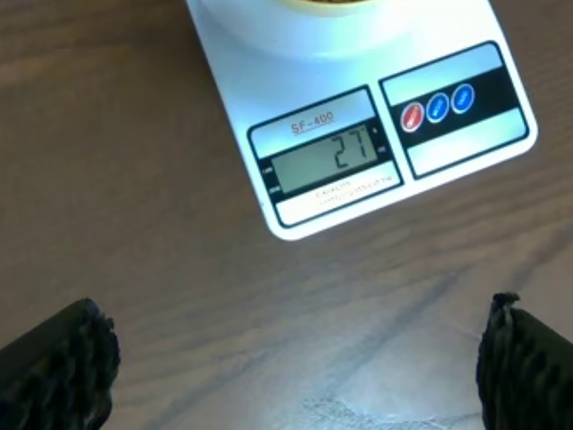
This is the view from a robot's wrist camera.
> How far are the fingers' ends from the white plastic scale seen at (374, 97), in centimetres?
Roughly 21.1 cm.
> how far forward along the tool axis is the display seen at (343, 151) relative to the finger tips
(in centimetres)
Roughly 19.1 cm.
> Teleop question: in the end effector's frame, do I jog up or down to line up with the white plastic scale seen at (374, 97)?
Down.
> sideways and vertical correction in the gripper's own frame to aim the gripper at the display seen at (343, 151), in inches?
0.8 in to the right, 2.4 in down.
